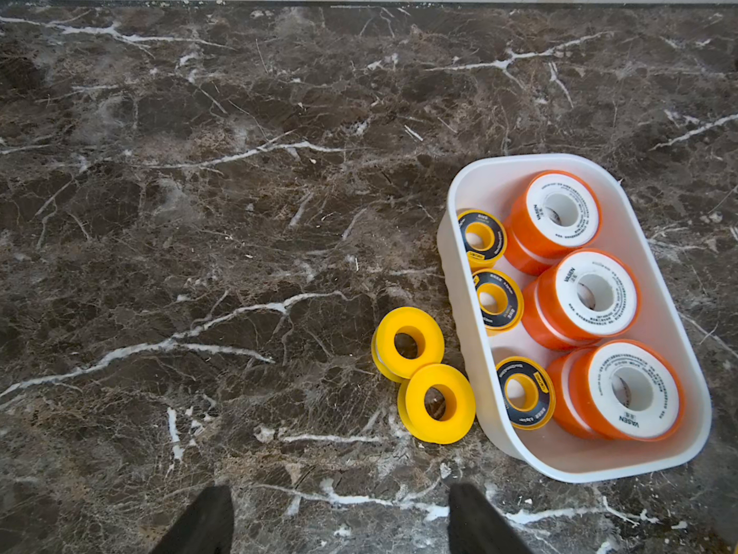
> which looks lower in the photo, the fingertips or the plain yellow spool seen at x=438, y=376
the fingertips
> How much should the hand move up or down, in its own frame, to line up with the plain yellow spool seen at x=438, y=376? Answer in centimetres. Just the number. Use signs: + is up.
-9.5
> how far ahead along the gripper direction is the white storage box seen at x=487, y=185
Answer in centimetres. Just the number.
28.3
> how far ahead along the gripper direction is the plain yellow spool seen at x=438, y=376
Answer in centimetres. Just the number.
17.0
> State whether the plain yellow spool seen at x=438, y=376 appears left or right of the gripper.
right
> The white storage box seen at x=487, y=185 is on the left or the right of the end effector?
right
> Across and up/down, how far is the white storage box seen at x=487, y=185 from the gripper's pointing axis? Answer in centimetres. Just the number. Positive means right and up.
14.2, 2.7
